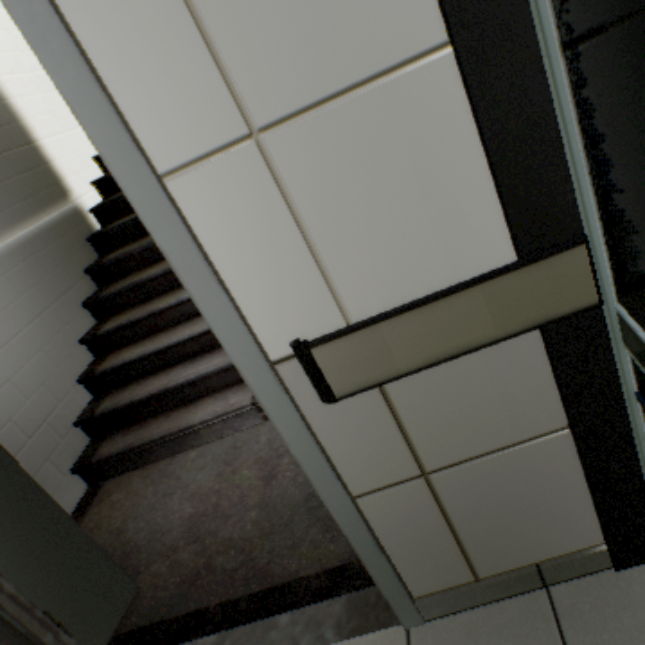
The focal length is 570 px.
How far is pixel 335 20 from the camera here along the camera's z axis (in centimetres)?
116

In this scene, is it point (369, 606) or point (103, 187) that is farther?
point (103, 187)

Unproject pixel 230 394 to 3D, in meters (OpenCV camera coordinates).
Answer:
(-0.57, 0.48, 3.81)

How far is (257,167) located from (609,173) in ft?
2.33

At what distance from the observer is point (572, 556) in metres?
1.71

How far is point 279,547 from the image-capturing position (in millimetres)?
2567

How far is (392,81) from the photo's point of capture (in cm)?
119

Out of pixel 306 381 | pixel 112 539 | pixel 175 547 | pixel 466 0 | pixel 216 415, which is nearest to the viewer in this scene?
pixel 466 0

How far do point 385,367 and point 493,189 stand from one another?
49cm

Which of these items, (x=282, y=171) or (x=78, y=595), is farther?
(x=78, y=595)

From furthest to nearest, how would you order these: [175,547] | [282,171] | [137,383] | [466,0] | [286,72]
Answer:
[137,383], [175,547], [282,171], [286,72], [466,0]

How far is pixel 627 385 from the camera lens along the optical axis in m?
1.36

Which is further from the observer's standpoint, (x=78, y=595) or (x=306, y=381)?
(x=78, y=595)

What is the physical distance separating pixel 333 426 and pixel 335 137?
2.44 feet

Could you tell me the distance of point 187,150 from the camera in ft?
4.23

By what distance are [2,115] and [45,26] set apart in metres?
4.21

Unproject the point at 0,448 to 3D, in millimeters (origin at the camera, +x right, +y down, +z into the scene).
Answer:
(-1265, 517, 2435)

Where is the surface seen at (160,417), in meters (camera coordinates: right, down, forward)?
(-1.06, 0.66, 3.99)

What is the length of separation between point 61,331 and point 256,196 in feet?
11.6

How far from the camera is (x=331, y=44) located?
118 cm

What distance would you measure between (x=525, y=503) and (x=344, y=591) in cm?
90

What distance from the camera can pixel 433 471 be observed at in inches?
63.4

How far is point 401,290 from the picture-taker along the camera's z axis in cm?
138
